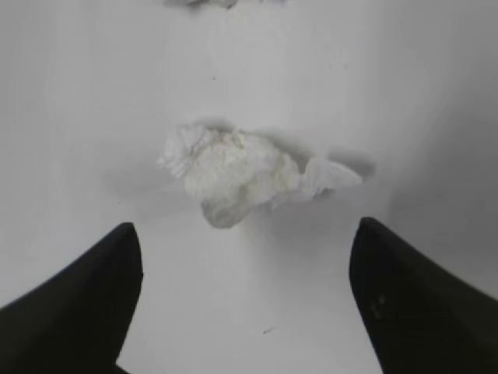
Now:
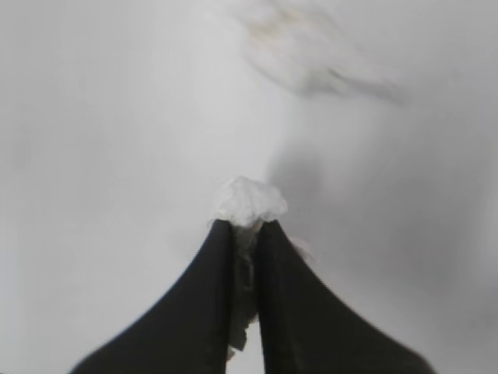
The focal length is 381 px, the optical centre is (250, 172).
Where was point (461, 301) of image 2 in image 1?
[367, 202]
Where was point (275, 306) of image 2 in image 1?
on the gripper
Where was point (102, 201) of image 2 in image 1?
[40, 154]
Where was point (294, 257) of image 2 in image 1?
on the gripper
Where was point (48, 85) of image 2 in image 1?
out of view
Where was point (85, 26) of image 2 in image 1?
out of view
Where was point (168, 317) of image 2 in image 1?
on the gripper
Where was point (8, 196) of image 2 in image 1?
out of view
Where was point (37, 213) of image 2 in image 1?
out of view
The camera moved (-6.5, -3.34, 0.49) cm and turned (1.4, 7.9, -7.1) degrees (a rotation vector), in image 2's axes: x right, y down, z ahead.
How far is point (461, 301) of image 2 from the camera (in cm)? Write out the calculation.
Same point in image 1: (367, 202)
Lens distortion: small
With the camera's turn undone = (367, 202) rotated by (-1.4, -7.9, 7.1) degrees = (307, 221)
Parallax in x = 307 - 461 = -154 px
Pixels from centre = 307 - 250 = 57 px
Depth = (focal length * move right - pixels from centre * move ahead) / parallax = (381 * (-6.5) - 57 * 0.49) / (-154) = (-2476.5 - 27.93) / (-154) = -2504.43 / (-154) = 16.3 cm
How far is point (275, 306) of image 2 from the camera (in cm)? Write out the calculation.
Same point in image 1: it moves with the camera, so can't triangulate
Depth by eye ≈ 7.5 cm
